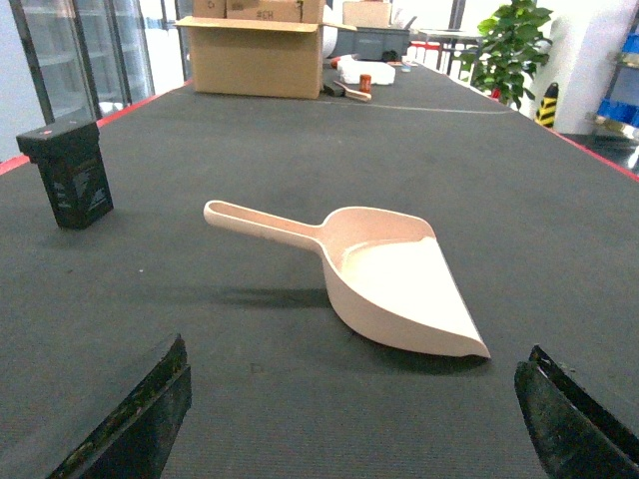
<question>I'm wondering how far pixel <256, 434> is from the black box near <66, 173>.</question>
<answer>About 43.8 cm.</answer>
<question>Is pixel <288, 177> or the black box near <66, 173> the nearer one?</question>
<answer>The black box near <66, 173>.</answer>
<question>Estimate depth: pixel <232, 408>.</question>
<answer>About 32.1 cm.</answer>
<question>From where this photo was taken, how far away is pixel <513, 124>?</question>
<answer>About 122.6 cm.</answer>
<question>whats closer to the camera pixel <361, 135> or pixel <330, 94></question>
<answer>Pixel <361, 135>.</answer>
